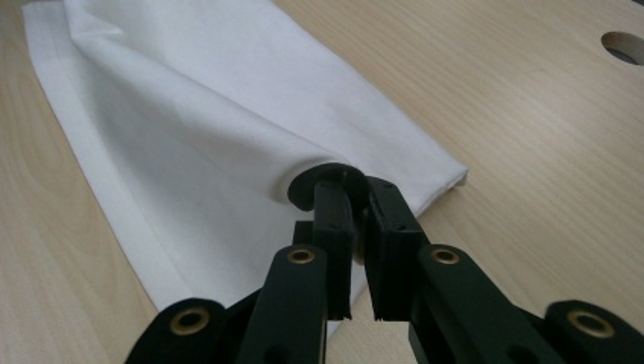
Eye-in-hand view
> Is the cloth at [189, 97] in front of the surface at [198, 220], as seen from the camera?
yep
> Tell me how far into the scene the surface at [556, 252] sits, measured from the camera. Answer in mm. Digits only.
196
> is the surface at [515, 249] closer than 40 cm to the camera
yep
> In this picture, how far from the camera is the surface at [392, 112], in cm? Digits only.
23.5
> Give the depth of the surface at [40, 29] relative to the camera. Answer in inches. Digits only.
10.5
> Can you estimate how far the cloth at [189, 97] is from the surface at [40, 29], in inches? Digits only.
8.3
